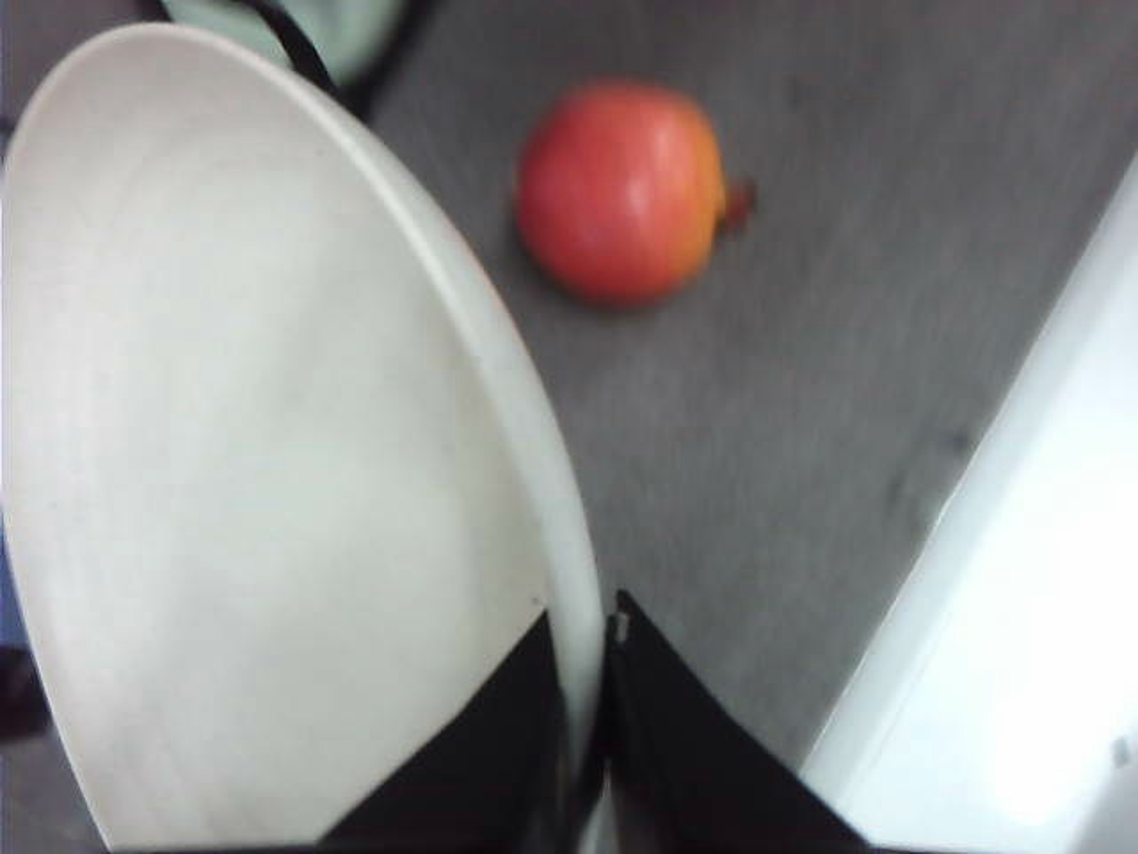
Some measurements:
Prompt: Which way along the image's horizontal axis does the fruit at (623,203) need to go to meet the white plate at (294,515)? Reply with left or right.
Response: Left

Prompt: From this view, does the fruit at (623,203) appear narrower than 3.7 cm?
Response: No

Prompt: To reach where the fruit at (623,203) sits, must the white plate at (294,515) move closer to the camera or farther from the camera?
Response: Farther

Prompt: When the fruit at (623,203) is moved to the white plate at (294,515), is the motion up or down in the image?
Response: Down

